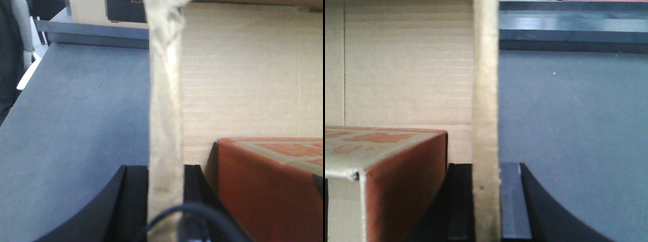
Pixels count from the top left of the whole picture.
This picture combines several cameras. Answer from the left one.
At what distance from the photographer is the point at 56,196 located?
1.602 ft

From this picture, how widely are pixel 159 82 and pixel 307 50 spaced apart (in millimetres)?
264

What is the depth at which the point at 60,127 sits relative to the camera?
61.8cm

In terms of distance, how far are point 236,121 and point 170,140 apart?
7.73 inches

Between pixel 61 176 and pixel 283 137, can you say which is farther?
pixel 61 176

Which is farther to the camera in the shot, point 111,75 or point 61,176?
point 111,75

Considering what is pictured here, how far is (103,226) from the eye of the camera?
0.06 m

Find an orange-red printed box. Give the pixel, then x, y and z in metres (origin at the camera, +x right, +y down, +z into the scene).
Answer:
[267, 187], at (0.067, 0.046, 0.150)

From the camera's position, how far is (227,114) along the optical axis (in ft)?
0.83

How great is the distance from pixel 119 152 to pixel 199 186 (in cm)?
49.9

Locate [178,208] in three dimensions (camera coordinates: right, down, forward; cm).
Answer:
(0.7, 2.9, 7.3)

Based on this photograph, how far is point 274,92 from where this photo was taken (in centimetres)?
26.4

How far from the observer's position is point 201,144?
0.813 feet

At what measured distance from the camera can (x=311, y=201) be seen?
4.68 inches

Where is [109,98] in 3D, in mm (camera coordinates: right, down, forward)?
(-130, -34, 700)

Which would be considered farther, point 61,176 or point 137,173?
point 61,176

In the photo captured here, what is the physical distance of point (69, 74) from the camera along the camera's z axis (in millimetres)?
759

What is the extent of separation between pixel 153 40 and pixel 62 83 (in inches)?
28.05
